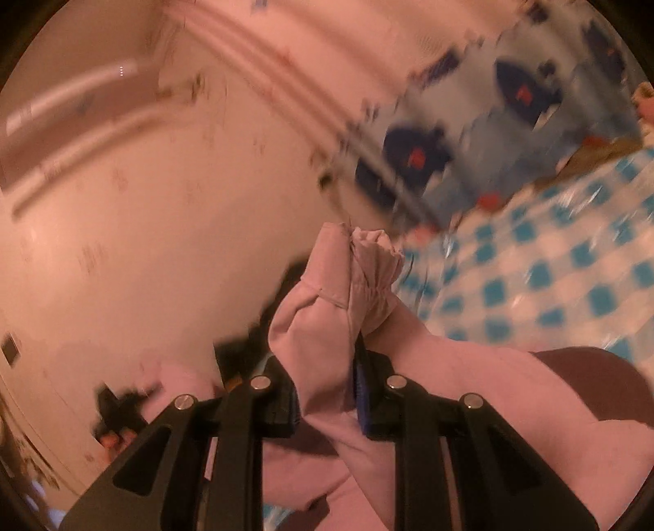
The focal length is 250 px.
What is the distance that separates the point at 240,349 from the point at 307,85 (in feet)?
2.912

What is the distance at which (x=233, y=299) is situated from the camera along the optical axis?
0.907 m

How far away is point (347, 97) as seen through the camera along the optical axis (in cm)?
66.1

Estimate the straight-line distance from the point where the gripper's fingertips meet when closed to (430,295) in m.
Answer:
0.540

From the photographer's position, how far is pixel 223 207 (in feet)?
3.263

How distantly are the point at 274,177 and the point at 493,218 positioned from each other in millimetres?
959

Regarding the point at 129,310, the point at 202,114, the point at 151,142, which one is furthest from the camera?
the point at 202,114

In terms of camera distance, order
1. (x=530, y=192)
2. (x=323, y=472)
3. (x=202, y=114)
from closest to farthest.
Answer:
(x=323, y=472) < (x=530, y=192) < (x=202, y=114)

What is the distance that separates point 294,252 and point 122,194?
2.687ft

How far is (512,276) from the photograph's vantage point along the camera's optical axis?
0.414 m

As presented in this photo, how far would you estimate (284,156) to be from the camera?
104.6cm

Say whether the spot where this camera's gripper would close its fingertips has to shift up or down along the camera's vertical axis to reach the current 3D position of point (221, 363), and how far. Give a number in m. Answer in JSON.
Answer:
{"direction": "down", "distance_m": 0.236}

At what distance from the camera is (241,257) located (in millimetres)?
980

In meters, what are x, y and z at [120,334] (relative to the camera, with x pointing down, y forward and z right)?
(0.202, 0.619, -0.690)

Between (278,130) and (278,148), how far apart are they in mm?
84

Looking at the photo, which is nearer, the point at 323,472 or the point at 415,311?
the point at 323,472

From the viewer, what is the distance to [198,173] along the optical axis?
96.3 cm

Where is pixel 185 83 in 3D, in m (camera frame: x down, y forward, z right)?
(-1.075, 0.942, -0.792)

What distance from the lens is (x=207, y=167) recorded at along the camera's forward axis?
0.997 metres

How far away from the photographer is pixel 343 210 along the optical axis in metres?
1.065

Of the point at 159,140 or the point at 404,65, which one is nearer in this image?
the point at 404,65

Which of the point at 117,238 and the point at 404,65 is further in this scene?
the point at 117,238

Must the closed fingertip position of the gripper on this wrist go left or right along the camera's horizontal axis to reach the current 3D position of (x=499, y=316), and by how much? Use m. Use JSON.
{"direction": "right", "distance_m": 0.328}

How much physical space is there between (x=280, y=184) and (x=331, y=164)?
0.307m

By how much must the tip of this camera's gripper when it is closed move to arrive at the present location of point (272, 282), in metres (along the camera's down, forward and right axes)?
(-0.002, 0.898, -0.226)

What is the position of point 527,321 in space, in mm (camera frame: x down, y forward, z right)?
(83, 338, 358)

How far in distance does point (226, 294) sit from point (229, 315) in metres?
0.079
